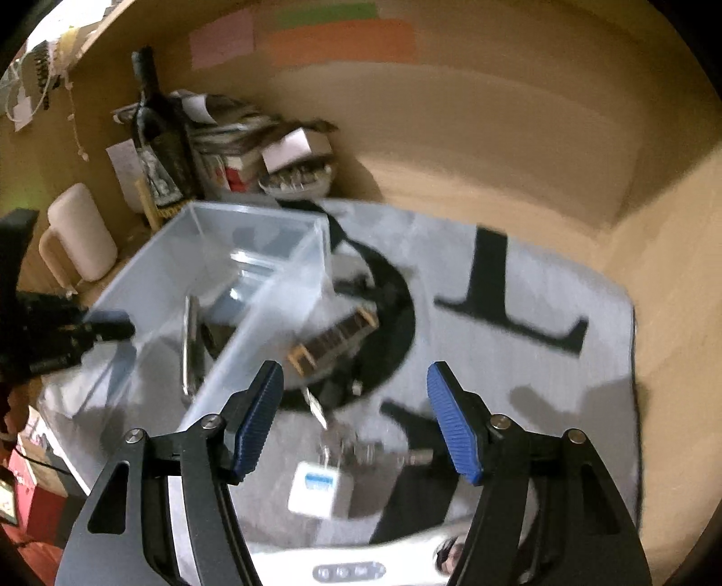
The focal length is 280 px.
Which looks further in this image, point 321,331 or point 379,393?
point 321,331

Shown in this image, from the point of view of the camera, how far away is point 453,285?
0.880 feet

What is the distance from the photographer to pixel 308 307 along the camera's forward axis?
0.244 m

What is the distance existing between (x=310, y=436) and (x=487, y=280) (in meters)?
0.227

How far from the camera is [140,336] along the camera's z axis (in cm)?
21.9

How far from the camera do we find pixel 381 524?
134 mm

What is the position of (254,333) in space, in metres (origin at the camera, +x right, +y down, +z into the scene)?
(-0.060, 0.021, 0.158)

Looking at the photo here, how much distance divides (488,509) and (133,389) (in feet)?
0.927

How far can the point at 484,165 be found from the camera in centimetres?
31.0

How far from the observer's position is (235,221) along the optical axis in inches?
9.59

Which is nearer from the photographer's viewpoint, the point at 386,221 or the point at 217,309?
the point at 217,309

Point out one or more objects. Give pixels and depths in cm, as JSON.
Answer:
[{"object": "white tag", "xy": [316, 489], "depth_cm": 12.2}, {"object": "bin", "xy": [262, 324], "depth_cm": 16.6}]

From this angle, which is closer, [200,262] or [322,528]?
[322,528]

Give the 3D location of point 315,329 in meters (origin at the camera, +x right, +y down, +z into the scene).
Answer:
(-0.033, 0.026, 0.239)

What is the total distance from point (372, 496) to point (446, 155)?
1.254ft

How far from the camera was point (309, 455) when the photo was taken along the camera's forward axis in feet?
0.552

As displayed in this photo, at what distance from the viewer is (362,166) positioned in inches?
14.93

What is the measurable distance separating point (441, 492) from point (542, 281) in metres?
0.243
